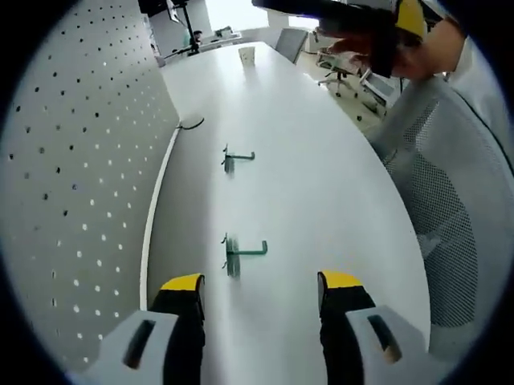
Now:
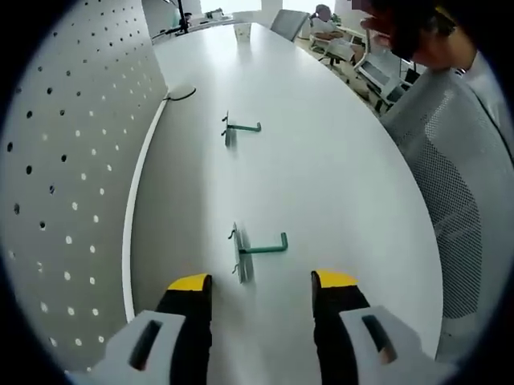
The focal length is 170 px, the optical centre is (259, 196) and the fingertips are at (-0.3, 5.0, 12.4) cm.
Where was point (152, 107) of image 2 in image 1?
[166, 135]
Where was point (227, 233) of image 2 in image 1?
[221, 239]
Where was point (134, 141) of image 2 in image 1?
[153, 166]
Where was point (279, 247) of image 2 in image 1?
[259, 251]
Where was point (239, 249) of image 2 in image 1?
[227, 251]
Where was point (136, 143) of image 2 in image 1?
[154, 168]
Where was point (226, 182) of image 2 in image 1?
[224, 201]
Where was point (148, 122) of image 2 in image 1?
[163, 150]
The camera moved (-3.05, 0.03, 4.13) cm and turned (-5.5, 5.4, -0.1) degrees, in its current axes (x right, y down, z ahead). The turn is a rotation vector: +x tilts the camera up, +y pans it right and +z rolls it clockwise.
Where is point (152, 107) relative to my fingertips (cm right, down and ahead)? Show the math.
Same point in image 1: (166, 135)
Lens distortion: too large to triangulate
Estimated depth ≈ 19.6 cm
Right of the camera ≈ -16.5 cm
Down from the camera ≈ -13.7 cm
From the fingertips = (right, down, depth) − fingertips = (-16.5, -13.7, 19.6) − (-0.3, 5.0, 12.4) = (-16.2, -18.7, 7.2) cm
Would closing now pinch that exact spot? no
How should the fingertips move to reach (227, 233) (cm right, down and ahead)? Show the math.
Same point in image 1: (221, 239)
Lens distortion: too large to triangulate
Estimated depth ≈ 13.8 cm
Right of the camera ≈ -2.7 cm
Down from the camera ≈ 3.2 cm
From the fingertips = (right, down, depth) − fingertips = (-2.7, 3.2, 13.8) − (-0.3, 5.0, 12.4) = (-2.4, -1.8, 1.4) cm
Would closing now pinch that exact spot? no
